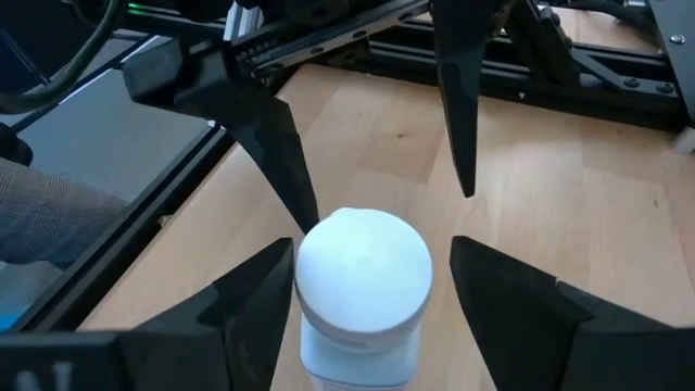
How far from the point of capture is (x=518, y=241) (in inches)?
7.77

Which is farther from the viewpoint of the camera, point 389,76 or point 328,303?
point 389,76

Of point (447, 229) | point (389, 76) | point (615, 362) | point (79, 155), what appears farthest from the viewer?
point (79, 155)

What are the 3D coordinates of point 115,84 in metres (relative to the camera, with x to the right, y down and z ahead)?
(-1.055, -0.509, 1.600)

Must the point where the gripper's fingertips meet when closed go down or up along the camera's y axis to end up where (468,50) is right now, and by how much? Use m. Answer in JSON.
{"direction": "up", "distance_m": 0.073}

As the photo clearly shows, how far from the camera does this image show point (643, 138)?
245 mm

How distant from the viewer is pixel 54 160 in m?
1.297

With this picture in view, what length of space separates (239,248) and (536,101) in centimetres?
24.2

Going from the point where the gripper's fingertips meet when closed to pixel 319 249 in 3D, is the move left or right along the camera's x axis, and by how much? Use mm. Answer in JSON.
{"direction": "left", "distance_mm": 18}

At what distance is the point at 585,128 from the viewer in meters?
0.254

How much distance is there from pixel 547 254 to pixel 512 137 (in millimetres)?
97

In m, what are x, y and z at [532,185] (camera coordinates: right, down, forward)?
(0.119, -0.006, 0.223)

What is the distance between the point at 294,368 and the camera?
0.160 meters

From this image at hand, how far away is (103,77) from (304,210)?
1.934m

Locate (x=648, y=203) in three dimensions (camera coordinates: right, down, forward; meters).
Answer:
(0.183, 0.005, 0.210)

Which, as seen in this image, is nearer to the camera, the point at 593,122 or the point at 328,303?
the point at 328,303

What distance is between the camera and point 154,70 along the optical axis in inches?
5.86

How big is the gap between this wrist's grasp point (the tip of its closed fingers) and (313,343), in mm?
35

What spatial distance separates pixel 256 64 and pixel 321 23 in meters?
0.036

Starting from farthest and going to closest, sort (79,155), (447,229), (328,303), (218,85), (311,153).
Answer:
(79,155) → (311,153) → (447,229) → (218,85) → (328,303)

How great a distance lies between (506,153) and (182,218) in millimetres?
219

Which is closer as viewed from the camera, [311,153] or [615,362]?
[615,362]

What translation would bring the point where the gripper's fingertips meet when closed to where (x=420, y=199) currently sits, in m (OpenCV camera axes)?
(0.036, -0.016, 0.111)

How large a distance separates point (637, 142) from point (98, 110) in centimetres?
179.1

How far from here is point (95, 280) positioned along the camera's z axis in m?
0.191

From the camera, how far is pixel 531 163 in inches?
9.26

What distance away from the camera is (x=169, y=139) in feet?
4.396
